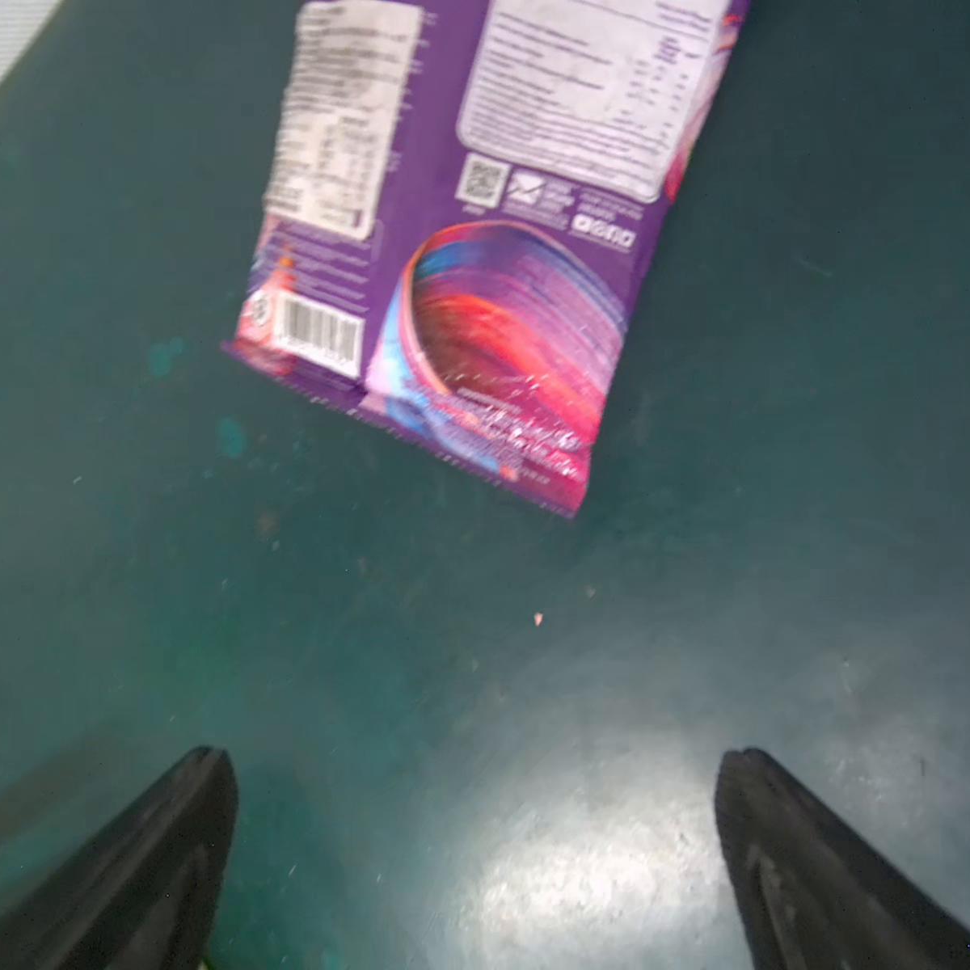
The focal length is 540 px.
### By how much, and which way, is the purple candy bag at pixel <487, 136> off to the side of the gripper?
right: 0.5 cm

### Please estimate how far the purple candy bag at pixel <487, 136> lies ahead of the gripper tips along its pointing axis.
about 11.4 cm

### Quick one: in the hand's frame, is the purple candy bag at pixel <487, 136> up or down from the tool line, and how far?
up: 9.9 cm

